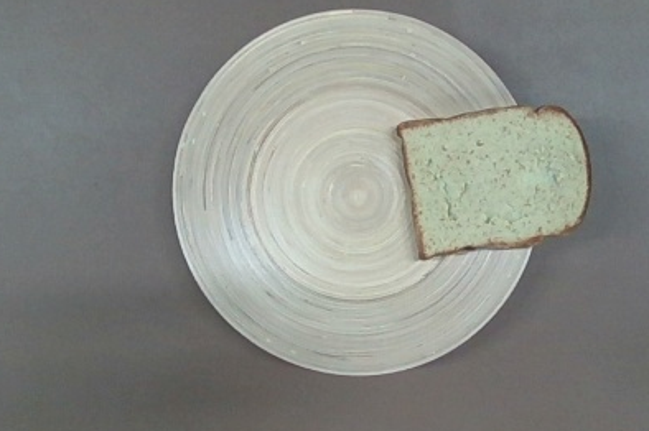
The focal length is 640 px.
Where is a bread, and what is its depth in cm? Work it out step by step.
Location: (498, 176)
Edges: (411, 192), (589, 166)
Size in pixels = √((589 - 411)² + (192 - 166)²) = 180 px
Actual size ≈ 13.9 cm
Distance from the camera = focal length · actual size / size in pixels = 640 · 13.9 / 180 = 49.4 cm
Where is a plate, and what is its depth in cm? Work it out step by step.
Location: (292, 209)
Edges: (328, 12), (367, 375)
Size in pixels = √((367 - 328)² + (375 - 12)²) = 365 px
Actual size ≈ 30.2 cm
Distance from the camera = focal length · actual size / size in pixels = 640 · 30.2 / 365 = 53.0 cm
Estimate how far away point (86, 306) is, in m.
0.583
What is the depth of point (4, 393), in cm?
59.4
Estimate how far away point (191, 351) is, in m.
0.582
